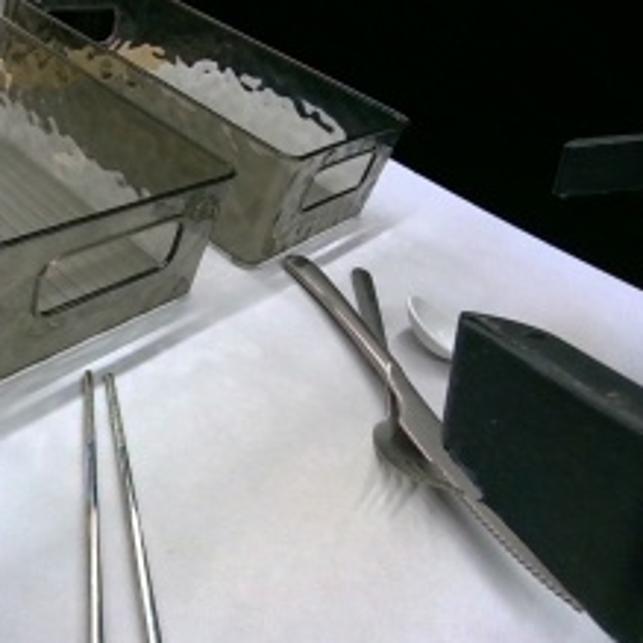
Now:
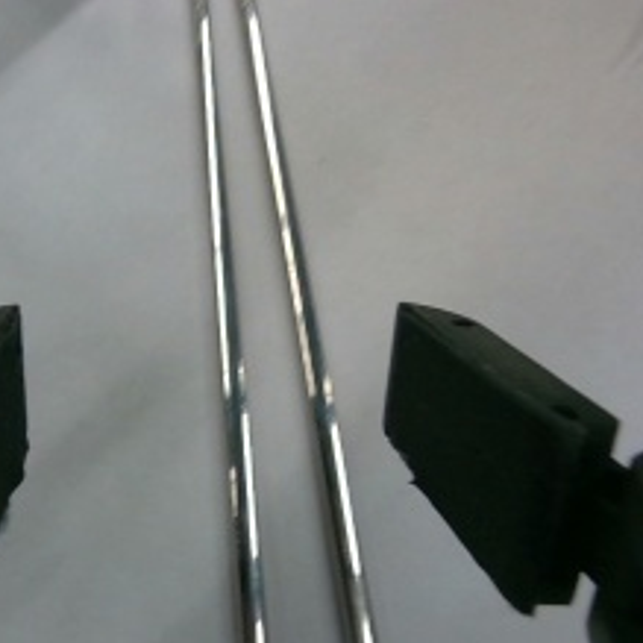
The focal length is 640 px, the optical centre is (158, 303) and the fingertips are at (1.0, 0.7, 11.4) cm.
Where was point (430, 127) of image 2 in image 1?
[244, 534]
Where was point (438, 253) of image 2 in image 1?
[256, 625]
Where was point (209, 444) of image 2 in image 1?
out of view
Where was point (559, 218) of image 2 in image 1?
[339, 605]
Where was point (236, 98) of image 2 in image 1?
[113, 502]
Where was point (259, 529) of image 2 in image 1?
out of view
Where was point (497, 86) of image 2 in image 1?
[286, 512]
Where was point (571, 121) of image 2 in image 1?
[335, 539]
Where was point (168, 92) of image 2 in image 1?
[65, 494]
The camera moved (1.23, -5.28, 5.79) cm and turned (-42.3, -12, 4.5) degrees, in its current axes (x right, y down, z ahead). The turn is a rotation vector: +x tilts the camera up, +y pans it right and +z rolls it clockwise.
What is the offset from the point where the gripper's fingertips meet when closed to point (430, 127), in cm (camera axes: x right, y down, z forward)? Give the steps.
Match in image 1: (244, 534)
Lens distortion: small
With the camera's turn undone = (244, 534) rotated by (42.3, 12, -4.5) degrees = (396, 22)
Parallax in y = 22 - 127 = -105 px
Pixels from centre = 22 - 303 = -281 px
Depth = (focal length * move down - pixels from centre * move ahead) / parallax = (640 * (-5.28) - (-281) * 5.79) / (-105) = (-3379.2 - (-1626.99)) / (-105) = -1752.21 / (-105) = 16.7 cm
Right of the camera = (x - centre x) * depth / focal length = (430 - 158) * 16.7 / 640 = 7.1 cm
Down from the camera = (y - centre y) * depth / focal length = (127 - 303) * 16.7 / 640 = -4.6 cm
From the fingertips = (right, down, depth) - fingertips = (7.1, -4.6, 16.7) - (1.0, 0.7, 11.4) = (6.1, -5.3, 5.3) cm
Between the fingers? no
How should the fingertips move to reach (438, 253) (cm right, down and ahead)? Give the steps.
Match in image 1: (256, 625)
Lens distortion: small
With the camera's turn undone = (256, 625) rotated by (42.3, 12, -4.5) degrees = (399, 112)
Parallax in y = 112 - 253 = -141 px
Pixels from centre = 112 - 303 = -191 px
Depth = (focal length * move down - pixels from centre * move ahead) / parallax = (640 * (-5.28) - (-191) * 5.79) / (-141) = (-3379.2 - (-1105.89)) / (-141) = -2273.31 / (-141) = 16.1 cm
Right of the camera = (x - centre x) * depth / focal length = (438 - 158) * 16.1 / 640 = 7.0 cm
Down from the camera = (y - centre y) * depth / focal length = (253 - 303) * 16.1 / 640 = -1.3 cm
From the fingertips = (right, down, depth) - fingertips = (7.0, -1.3, 16.1) - (1.0, 0.7, 11.4) = (6.0, -2.0, 4.7) cm
Between the fingers? no
